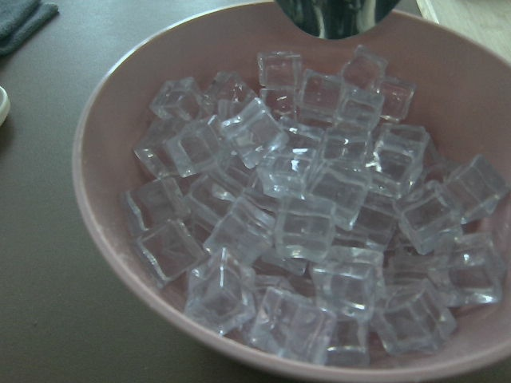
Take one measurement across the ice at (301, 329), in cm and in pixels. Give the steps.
Actual span ≈ 2.9 cm
Edges: (257, 315), (330, 339)
Span in pixels = sqrt((330 - 257)^2 + (339 - 315)^2) = 77 px
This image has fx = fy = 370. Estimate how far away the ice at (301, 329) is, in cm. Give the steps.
Depth = focal length * actual span / span in pixels = 370 * 2.9 / 77 = 13.9 cm
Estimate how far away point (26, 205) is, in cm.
24.8
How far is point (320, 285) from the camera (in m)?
0.15
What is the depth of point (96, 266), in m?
0.22
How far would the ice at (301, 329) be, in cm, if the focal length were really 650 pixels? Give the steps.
Depth = focal length * actual span / span in pixels = 650 * 2.9 / 77 = 24.5 cm
